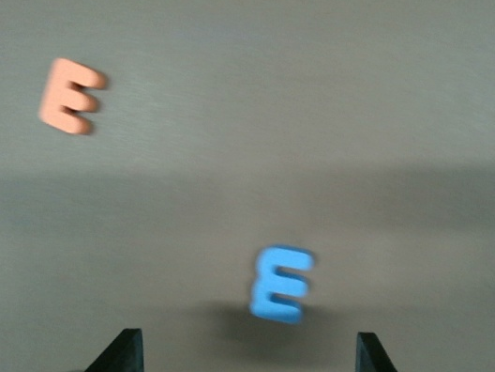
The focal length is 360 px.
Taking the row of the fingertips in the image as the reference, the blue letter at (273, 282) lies above it.
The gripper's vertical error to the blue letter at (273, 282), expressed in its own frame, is 3 cm up.
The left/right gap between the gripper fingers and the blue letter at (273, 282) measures 1 cm right.
